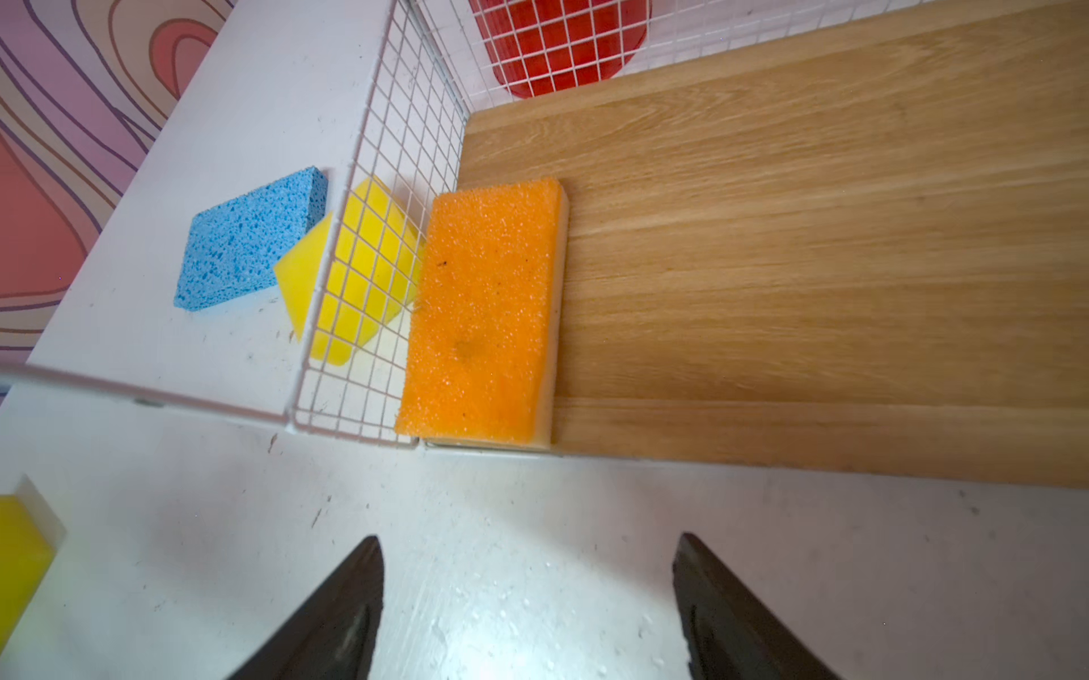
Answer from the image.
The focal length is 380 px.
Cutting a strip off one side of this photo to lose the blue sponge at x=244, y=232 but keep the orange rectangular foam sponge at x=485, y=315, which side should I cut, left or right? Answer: left
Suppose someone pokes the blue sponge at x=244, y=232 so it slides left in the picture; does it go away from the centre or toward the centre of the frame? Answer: away from the centre
